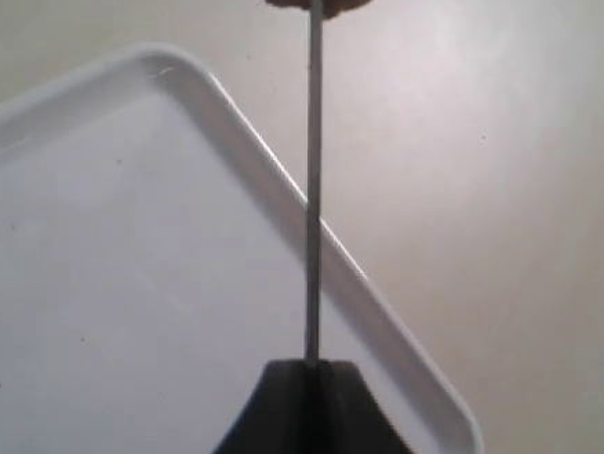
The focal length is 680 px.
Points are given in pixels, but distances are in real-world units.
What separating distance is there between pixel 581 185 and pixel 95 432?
36.6 centimetres

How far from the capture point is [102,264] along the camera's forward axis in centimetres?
27.0

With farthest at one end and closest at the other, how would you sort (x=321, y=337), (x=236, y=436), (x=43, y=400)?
(x=321, y=337)
(x=43, y=400)
(x=236, y=436)

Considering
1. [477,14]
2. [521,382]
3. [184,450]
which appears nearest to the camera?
[184,450]

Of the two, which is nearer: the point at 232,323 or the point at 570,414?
the point at 232,323

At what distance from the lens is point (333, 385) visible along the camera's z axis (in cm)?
10.3

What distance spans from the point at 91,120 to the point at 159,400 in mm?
119

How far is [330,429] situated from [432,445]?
0.834ft

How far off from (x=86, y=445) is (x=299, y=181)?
6.19 inches

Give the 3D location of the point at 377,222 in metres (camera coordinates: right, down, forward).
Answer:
(0.040, -0.002, 0.358)

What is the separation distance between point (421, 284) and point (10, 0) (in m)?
0.235

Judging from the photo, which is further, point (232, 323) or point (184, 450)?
point (232, 323)

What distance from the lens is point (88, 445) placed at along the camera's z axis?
245 millimetres

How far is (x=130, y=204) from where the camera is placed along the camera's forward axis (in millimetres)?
284

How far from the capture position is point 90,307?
0.261 m

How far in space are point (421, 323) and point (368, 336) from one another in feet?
0.125

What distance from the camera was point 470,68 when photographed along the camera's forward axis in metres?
0.451

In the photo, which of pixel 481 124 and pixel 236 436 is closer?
pixel 236 436

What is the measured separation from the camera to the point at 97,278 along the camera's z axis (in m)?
0.266

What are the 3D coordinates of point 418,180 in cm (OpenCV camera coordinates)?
(6.7, -2.7, 38.7)

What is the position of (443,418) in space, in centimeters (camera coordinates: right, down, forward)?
(6.9, 9.4, 33.3)

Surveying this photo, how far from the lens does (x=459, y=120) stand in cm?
42.5

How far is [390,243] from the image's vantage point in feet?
1.177
